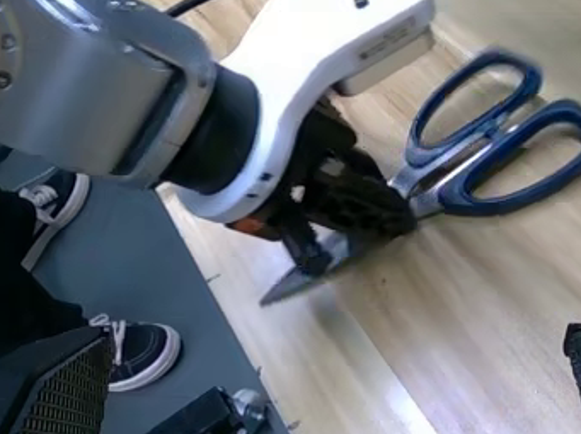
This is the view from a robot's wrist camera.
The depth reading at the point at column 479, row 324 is 29.7 cm.
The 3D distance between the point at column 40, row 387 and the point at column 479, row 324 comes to 25.1 cm.
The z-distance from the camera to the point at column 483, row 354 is 28.9 cm.
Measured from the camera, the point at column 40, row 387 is 7.4 cm away.
